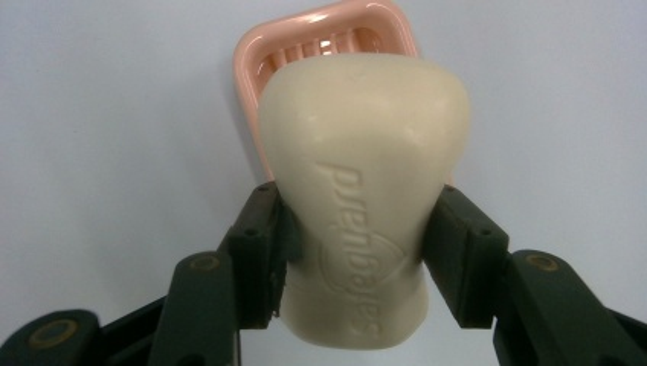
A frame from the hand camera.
please estimate depth for the pink slatted soap dish seen at 263,54
Options: 31.3 centimetres | 22.0 centimetres | 15.5 centimetres
15.5 centimetres
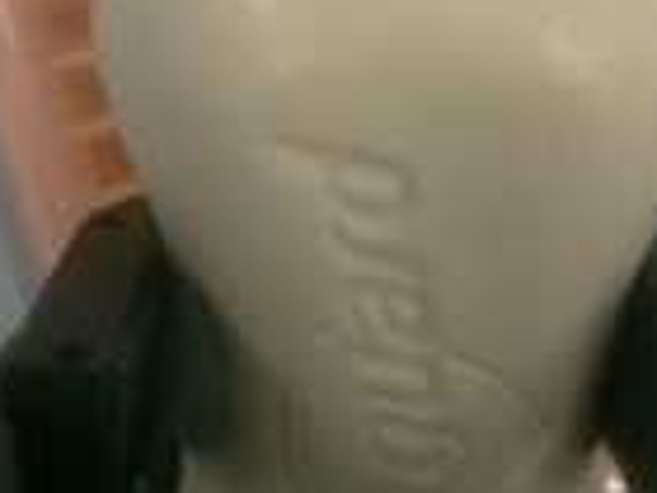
please estimate depth for pixel 124,457
Options: 3.4 centimetres | 7.3 centimetres
7.3 centimetres
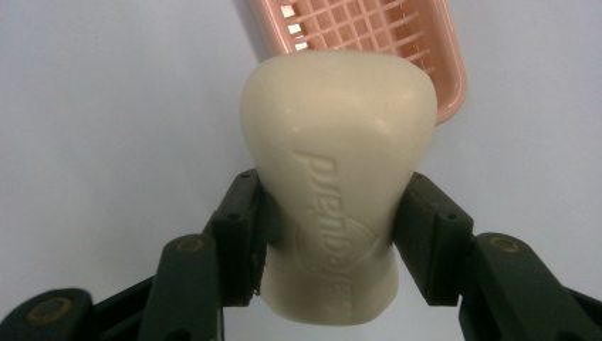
please estimate depth for the pink tray seen at 439,50
Options: 10.9 centimetres | 16.0 centimetres | 23.5 centimetres | 7.4 centimetres
16.0 centimetres
